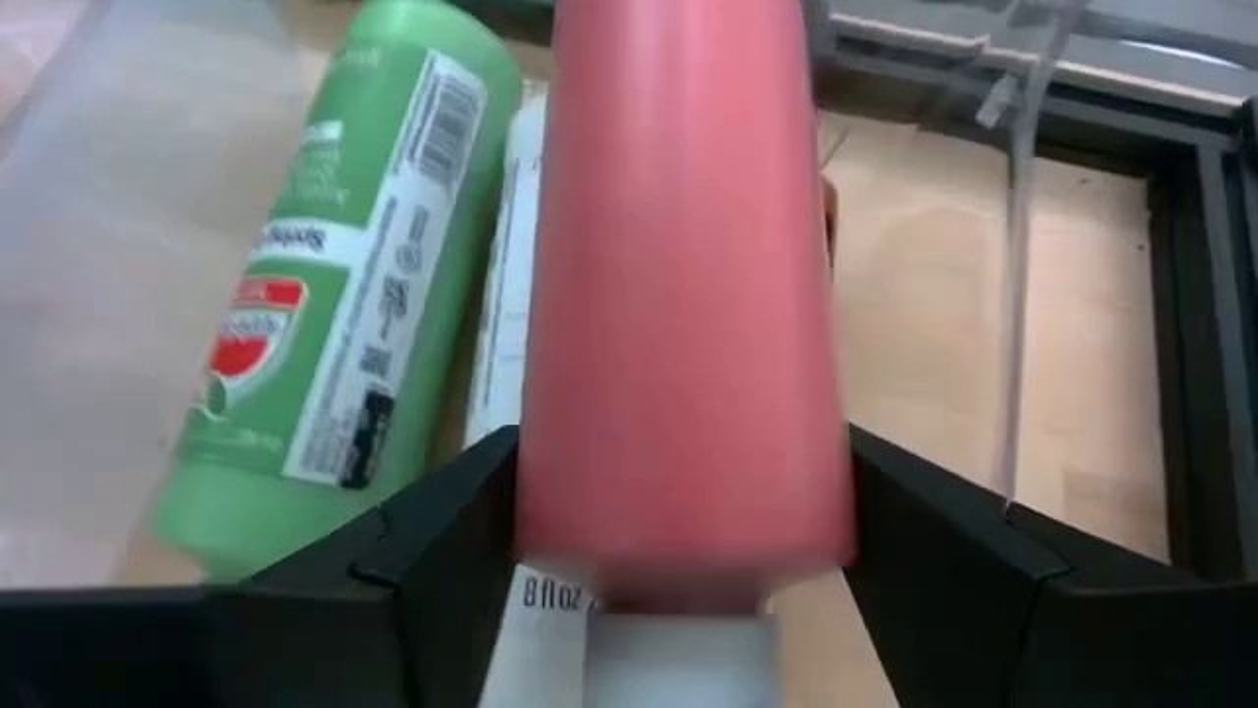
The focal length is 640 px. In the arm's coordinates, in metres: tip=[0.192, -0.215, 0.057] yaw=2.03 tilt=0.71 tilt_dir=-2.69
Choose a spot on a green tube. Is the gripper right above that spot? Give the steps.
Green tube: at (325, 315)
Spot straight below the gripper: (687, 459)
Offset right in the image ≈ -0.073 m
Offset up in the image ≈ 0.031 m
Image right, in the arm's axes = (cos(yaw), sin(yaw)) = (cos(2.03), sin(2.03)) = (-0.443, 0.896)
Image up, in the arm's axes = (-sin(yaw), cos(yaw)) = (-0.896, -0.443)
Move = offset right × image right + offset up × image up = -0.073 × (-0.443, 0.896) + 0.031 × (-0.896, -0.443) = (0.005, -0.079) m
Goal = tip + move = (0.192, -0.215) + (0.005, -0.079) = (0.197, -0.294) m
Distance to move = √(0.005² + (-0.079)²) = 0.079 m
Lined up (within 0.02 m)? 0.079 ≥ 0.02, so no
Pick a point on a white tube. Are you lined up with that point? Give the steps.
White tube: at (515, 236)
Spot straight below the gripper: (687, 459)
Offset right in the image ≈ -0.035 m
Offset up in the image ≈ 0.052 m
Image right, in the arm's axes = (cos(yaw), sin(yaw)) = (cos(2.03), sin(2.03)) = (-0.443, 0.896)
Image up, in the arm's axes = (-sin(yaw), cos(yaw)) = (-0.896, -0.443)
Move = offset right × image right + offset up × image up = -0.035 × (-0.443, 0.896) + 0.052 × (-0.896, -0.443) = (-0.031, -0.054) m
Goal = tip + move = (0.192, -0.215) + (-0.031, -0.054) = (0.161, -0.269) m
Distance to move = √((-0.031)² + (-0.054)²) = 0.062 m
Lined up (within 0.02 m)? 0.062 ≥ 0.02, so no
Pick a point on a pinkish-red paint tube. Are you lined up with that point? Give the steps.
Pinkish-red paint tube: at (685, 276)
Spot straight below the gripper: (687, 459)
Offset right in the image ≈ -0.004 m
Offset up in the image ≈ 0.017 m
Image right, in the arm's axes = (cos(yaw), sin(yaw)) = (cos(2.03), sin(2.03)) = (-0.443, 0.896)
Image up, in the arm's axes = (-sin(yaw), cos(yaw)) = (-0.896, -0.443)
Move = offset right × image right + offset up × image up = -0.004 × (-0.443, 0.896) + 0.017 × (-0.896, -0.443) = (-0.013, -0.011) m
Goal = tip + move = (0.192, -0.215) + (-0.013, -0.011) = (0.179, -0.226) m
Distance to move = √((-0.013)² + (-0.011)²) = 0.017 m
Lined up (within 0.02 m)? 0.017 < 0.02, so yes
